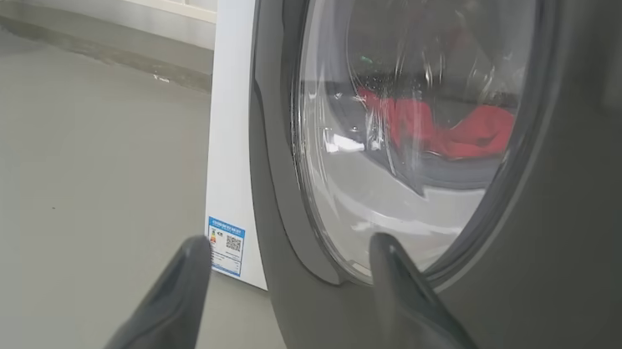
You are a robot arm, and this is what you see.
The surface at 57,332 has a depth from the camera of 539 millimeters.
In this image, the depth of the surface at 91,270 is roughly 645 millimeters.
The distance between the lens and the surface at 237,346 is 614 millimeters.
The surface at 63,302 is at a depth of 580 millimeters.
